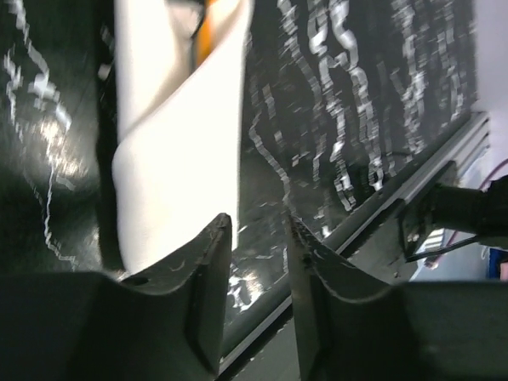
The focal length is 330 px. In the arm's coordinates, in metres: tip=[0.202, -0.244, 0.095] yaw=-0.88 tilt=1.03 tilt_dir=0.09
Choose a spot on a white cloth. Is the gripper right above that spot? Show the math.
White cloth: pixel (175, 163)
Going straight down, the gripper lands at: (196, 207)
Gap right in the picture ≈ -0.013 m
Gap up in the picture ≈ 0.025 m
Picture right, in the arm's axes = (cos(yaw), sin(yaw)) = (cos(-0.88), sin(-0.88)) = (0.637, -0.771)
Picture up, in the arm's axes = (-sin(yaw), cos(yaw)) = (0.771, 0.637)
Move = gap right · picture right + gap up · picture up = -0.013 · (0.637, -0.771) + 0.025 · (0.771, 0.637) = (0.011, 0.026) m
Goal = tip + move = (0.202, -0.244) + (0.011, 0.026) = (0.213, -0.218) m
Length of the move = √(0.011² + 0.026²) = 0.028 m
Lined up (within 0.02 m)? 0.028 ≥ 0.02, so no
